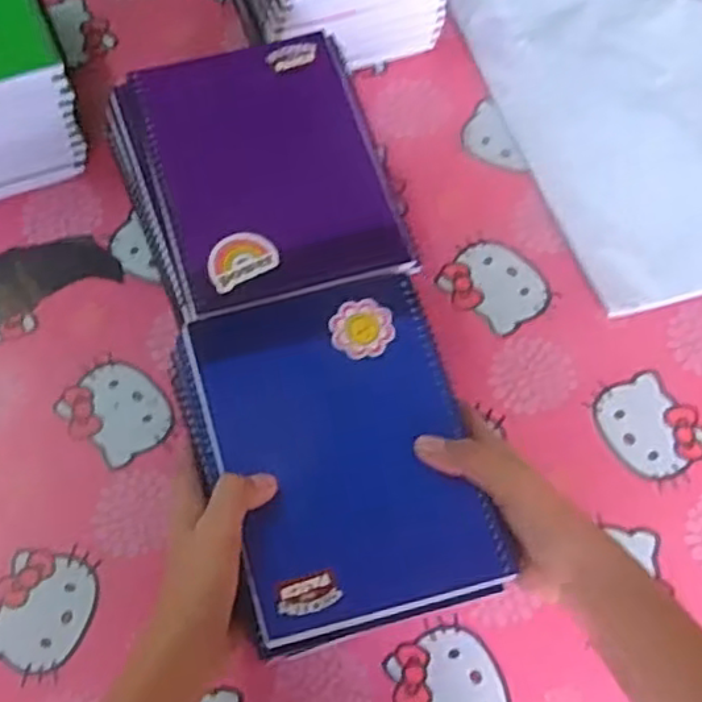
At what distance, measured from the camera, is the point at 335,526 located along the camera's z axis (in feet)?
1.46

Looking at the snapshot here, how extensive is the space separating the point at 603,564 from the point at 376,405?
0.512 ft

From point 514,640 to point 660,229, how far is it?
1.188ft

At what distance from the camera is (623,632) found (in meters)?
0.44

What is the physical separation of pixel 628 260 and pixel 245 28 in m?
0.40

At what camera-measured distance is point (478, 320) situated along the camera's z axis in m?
0.66

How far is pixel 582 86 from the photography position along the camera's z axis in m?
0.74

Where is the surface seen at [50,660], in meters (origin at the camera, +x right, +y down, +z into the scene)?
(-0.207, 0.214, 0.505)

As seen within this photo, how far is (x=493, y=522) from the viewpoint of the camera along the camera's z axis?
18.17 inches

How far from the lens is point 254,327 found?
1.625ft

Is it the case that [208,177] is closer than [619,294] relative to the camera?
Yes

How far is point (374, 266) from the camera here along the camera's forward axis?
1.700 feet

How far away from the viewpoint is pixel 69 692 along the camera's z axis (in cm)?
49.7

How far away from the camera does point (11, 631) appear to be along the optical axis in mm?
509

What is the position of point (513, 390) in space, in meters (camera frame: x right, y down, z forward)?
(0.122, 0.033, 0.632)

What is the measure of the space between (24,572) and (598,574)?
0.38m

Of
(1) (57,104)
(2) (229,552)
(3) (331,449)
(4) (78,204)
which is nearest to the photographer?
(2) (229,552)

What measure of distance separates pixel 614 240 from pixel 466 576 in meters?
0.36

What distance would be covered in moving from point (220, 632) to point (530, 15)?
2.064 feet

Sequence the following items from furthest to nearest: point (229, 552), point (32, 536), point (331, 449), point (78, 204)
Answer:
point (78, 204) → point (32, 536) → point (331, 449) → point (229, 552)

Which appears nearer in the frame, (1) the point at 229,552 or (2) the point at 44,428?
(1) the point at 229,552

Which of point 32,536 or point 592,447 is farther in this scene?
point 592,447

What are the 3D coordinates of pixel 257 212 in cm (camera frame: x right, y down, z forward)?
(-6.5, -9.1, 53.3)
